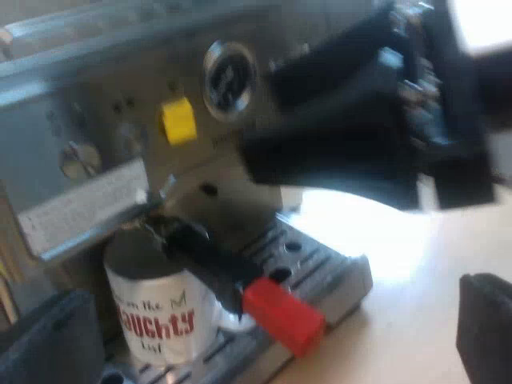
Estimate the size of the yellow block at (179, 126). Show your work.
Real size ≈ 2.4 cm
Edge pixels: (171, 101), (185, 142)
Apparent size = √((185 - 171)² + (142 - 101)²) = 43 px
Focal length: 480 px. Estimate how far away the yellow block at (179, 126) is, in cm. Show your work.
Depth = focal length × real size / apparent size = 480 × 2.4 / 43 = 26.8 cm
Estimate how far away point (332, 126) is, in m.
0.185
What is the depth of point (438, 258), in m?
0.580
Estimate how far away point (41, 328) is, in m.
0.096
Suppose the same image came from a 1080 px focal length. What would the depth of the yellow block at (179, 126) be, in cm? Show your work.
Depth = focal length × real size / apparent size = 1080 × 2.4 / 43 = 60.3 cm
